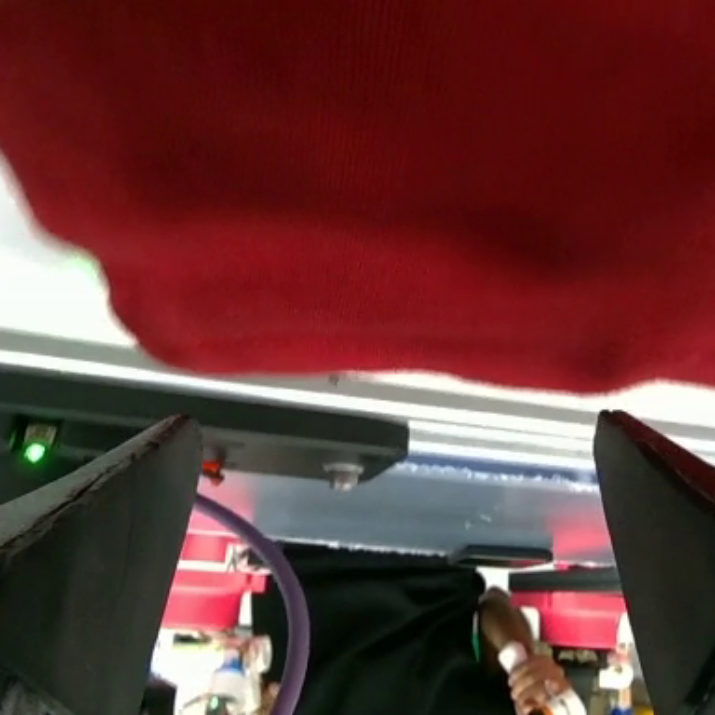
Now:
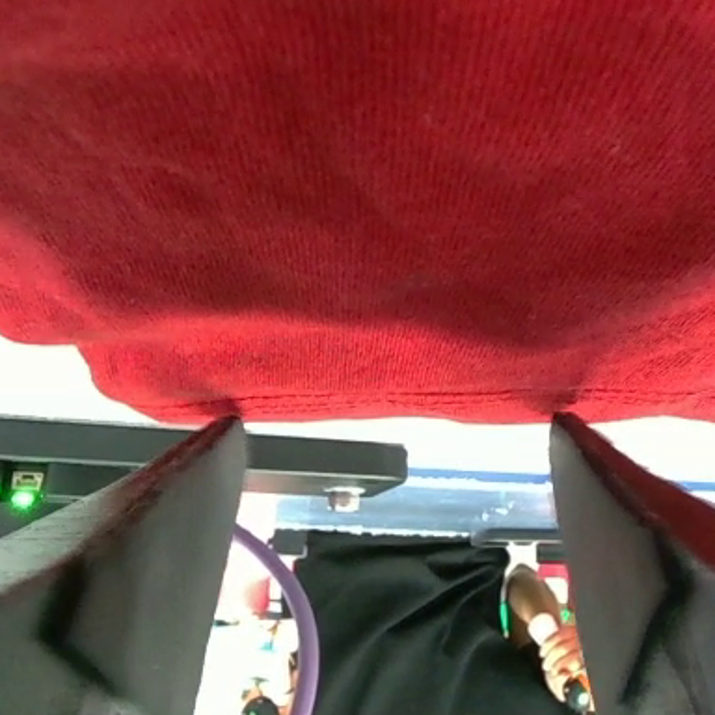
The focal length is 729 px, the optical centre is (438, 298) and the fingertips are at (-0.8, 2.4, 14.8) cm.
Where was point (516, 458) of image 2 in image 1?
[511, 444]
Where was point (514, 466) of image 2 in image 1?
[508, 454]
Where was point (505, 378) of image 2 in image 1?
[521, 323]
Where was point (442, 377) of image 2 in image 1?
[460, 317]
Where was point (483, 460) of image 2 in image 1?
[479, 446]
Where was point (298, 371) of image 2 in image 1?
[321, 303]
